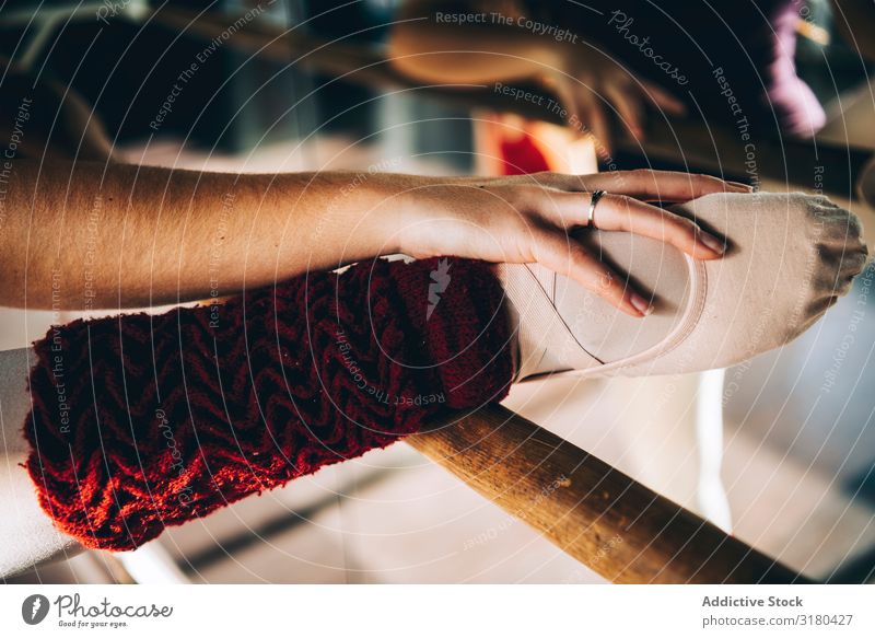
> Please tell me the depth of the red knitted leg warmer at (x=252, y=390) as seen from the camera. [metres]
~0.425 metres
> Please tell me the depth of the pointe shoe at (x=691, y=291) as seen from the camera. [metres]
~0.434 metres
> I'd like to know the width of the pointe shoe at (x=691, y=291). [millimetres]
~83 millimetres
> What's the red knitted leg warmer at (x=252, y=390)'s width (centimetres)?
~9.2 centimetres
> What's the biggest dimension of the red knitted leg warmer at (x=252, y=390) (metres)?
~0.246 metres
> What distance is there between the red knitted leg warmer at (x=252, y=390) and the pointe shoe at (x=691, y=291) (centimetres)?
~22.4 centimetres
